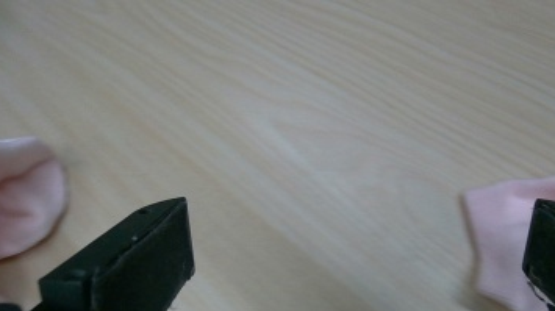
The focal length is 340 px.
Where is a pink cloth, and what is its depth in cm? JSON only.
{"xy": [30, 182], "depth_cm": 20.2}
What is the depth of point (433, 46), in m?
0.253
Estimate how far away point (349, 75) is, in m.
0.243
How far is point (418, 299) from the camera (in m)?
0.171
